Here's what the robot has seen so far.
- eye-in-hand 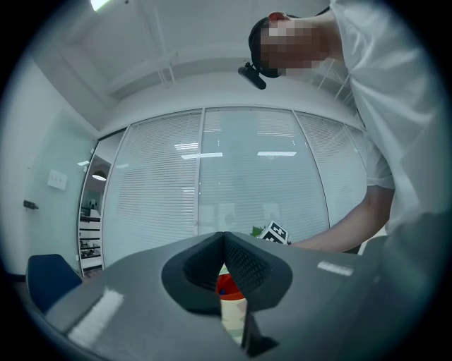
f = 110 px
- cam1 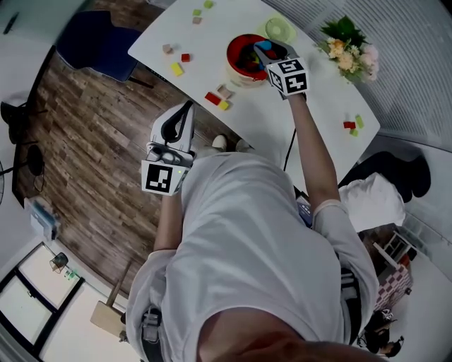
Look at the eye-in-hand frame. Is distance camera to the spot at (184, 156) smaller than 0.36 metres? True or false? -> false
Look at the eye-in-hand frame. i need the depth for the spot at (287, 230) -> 0.667 metres
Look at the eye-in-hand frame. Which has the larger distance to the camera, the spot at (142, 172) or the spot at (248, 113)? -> the spot at (248, 113)
